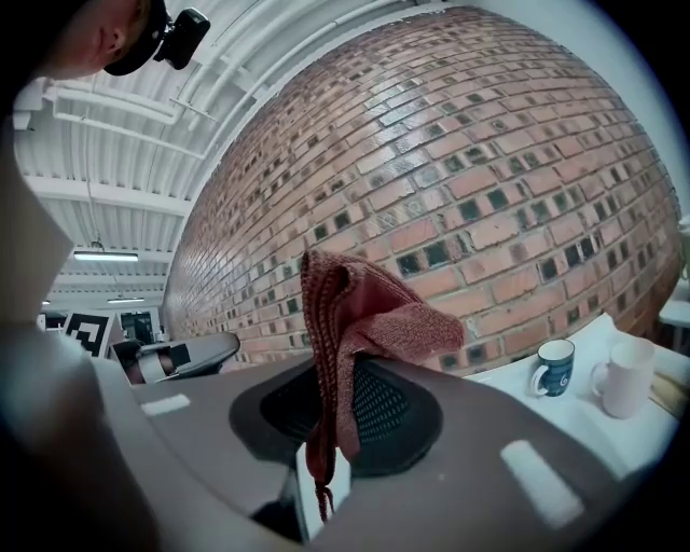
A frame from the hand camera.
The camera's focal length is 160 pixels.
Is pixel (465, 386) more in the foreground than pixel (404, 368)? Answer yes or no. Yes.
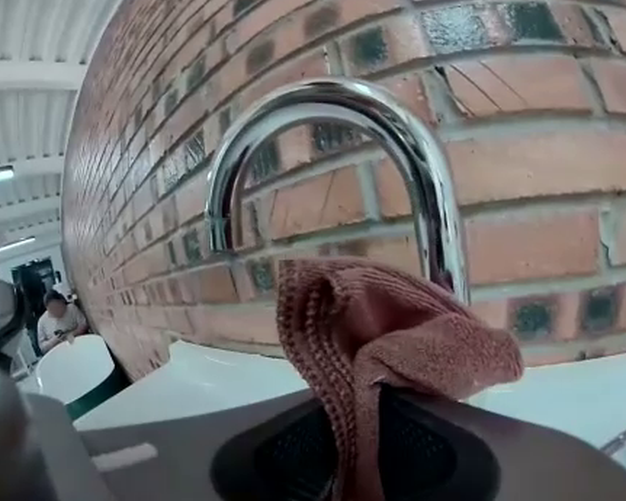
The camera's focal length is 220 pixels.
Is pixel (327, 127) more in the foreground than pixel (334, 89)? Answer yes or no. No.
